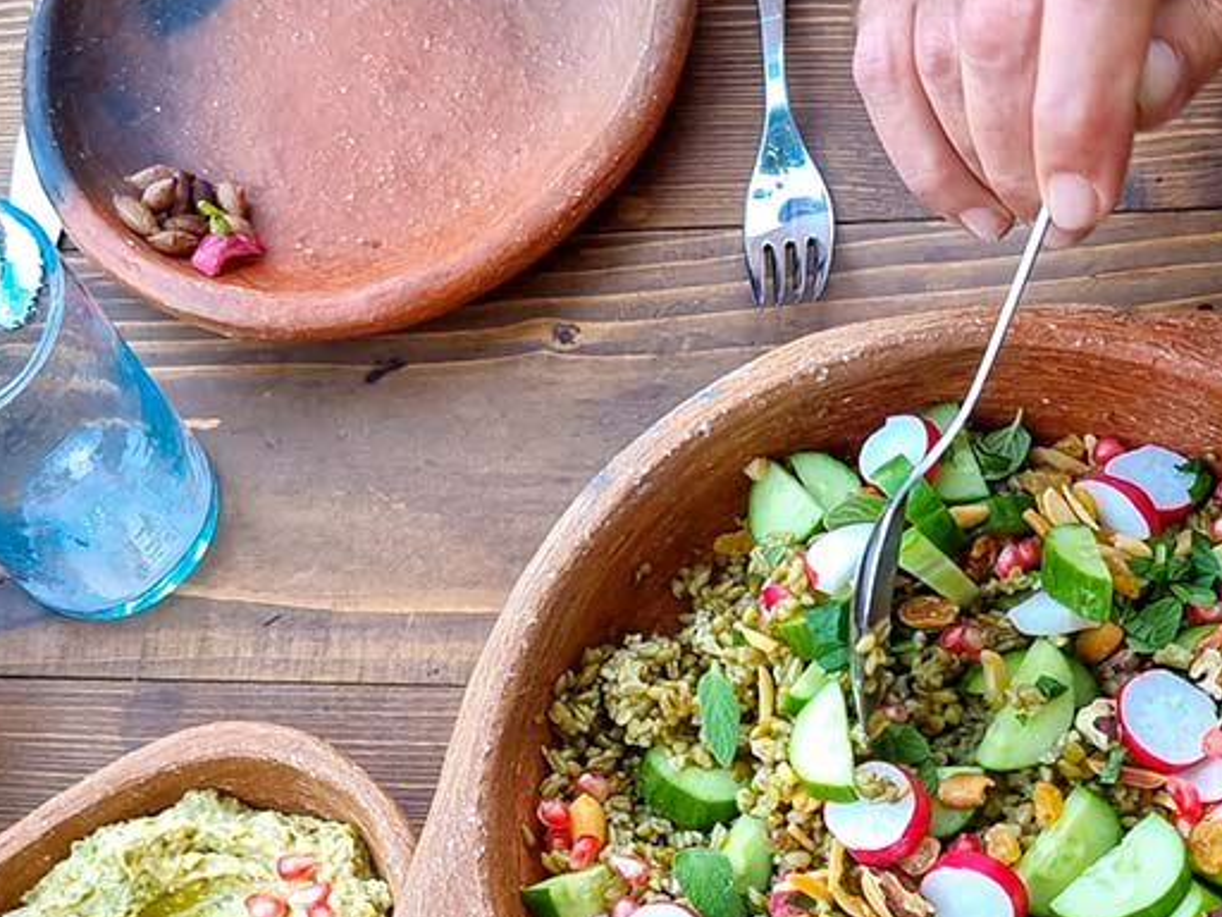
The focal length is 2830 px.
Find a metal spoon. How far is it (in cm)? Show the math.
Location: (891, 521)
Edges: (858, 746), (1041, 213)
Apparent span = √((1041 − 858)² + (746 − 213)²) = 564 px
Real span ≈ 14.2 cm
Depth = focal length × real span / apparent span = 2830 × 14.2 / 564 = 71.3 cm
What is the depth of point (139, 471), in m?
0.822
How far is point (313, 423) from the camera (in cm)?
84.3
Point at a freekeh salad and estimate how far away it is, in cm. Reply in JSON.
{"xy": [982, 813], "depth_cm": 72.3}
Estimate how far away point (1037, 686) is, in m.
0.721
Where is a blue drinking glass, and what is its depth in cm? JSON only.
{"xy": [13, 404], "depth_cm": 77.8}
